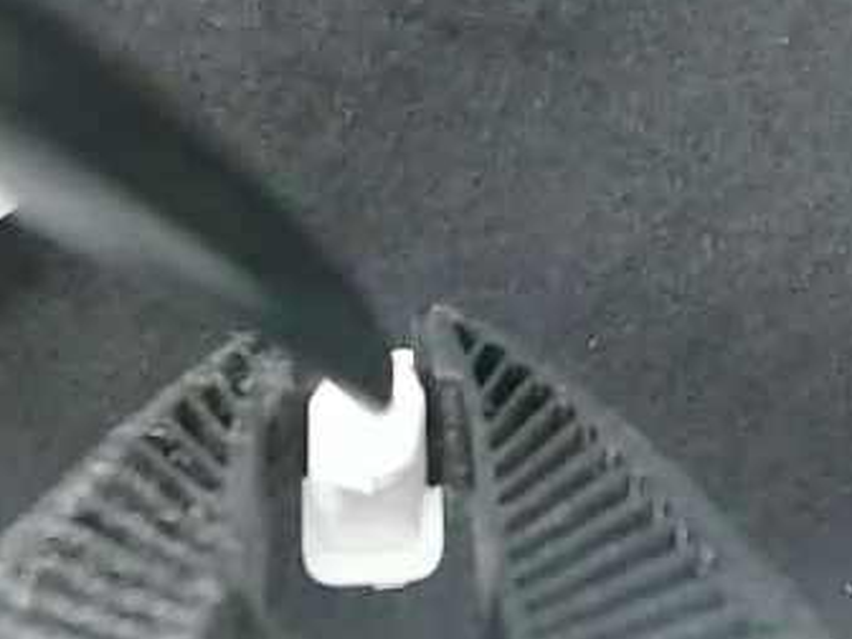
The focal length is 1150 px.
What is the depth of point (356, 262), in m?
0.18
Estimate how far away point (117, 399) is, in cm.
17.5
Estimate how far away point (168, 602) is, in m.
0.09
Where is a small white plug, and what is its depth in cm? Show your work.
Position in the image: (366, 503)
Edge pixels: (305, 469), (427, 469)
Apparent size = 427 - 305 = 122 px
Physical size ≈ 1.2 cm
Distance from the camera = focal length * physical size / apparent size = 1150 * 1.2 / 122 = 11.3 cm
